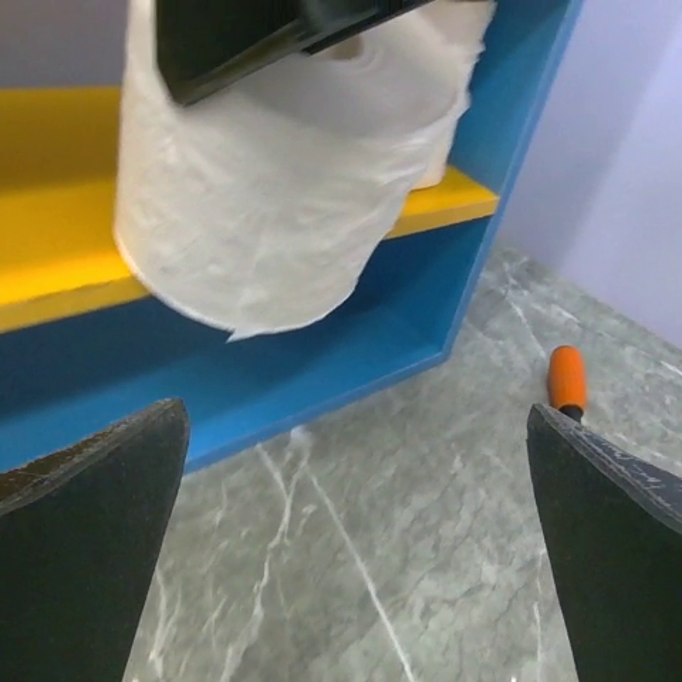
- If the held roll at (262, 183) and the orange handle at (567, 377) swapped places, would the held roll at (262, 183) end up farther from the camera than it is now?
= yes
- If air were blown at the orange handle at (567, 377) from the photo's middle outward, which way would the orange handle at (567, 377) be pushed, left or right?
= right
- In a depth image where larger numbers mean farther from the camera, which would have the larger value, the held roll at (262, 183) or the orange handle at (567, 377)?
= the orange handle
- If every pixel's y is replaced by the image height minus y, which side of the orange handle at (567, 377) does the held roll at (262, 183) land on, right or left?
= left
